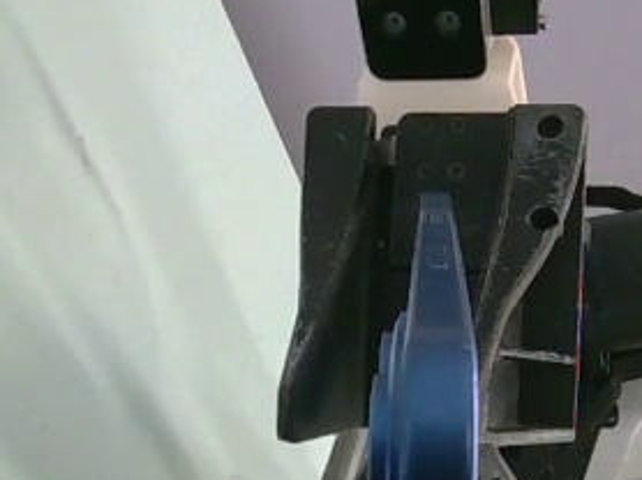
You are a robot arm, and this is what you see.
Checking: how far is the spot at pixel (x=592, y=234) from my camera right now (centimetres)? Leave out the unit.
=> 33.6
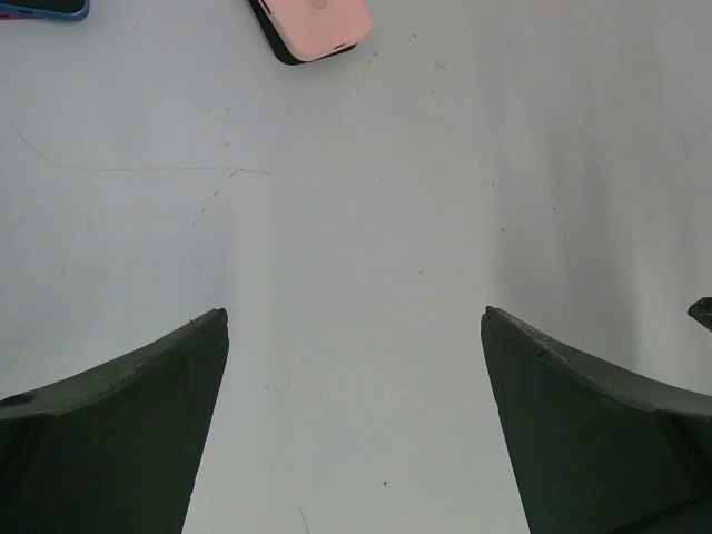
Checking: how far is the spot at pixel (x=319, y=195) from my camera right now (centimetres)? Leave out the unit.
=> 33.2
